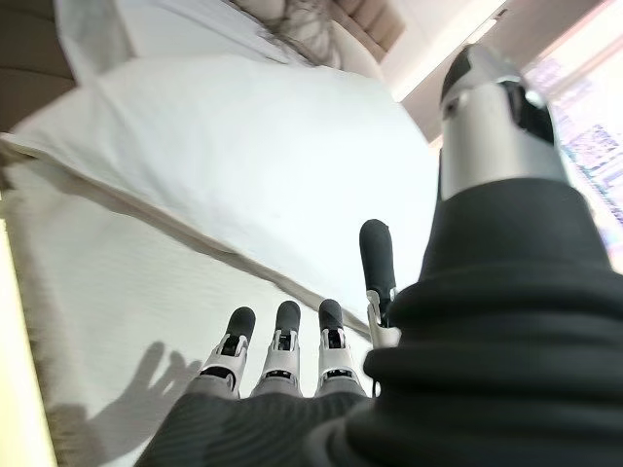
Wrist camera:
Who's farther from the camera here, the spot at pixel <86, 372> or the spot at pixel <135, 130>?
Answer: the spot at pixel <135, 130>
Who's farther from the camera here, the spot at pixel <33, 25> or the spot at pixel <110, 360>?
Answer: the spot at pixel <33, 25>
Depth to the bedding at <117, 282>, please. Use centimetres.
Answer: 38.0cm
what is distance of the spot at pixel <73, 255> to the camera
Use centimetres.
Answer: 38.5cm
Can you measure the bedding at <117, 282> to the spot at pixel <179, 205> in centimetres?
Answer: 12.2cm
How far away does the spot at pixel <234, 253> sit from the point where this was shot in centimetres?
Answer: 40.5cm
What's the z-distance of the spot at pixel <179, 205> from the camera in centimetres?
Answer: 39.5cm
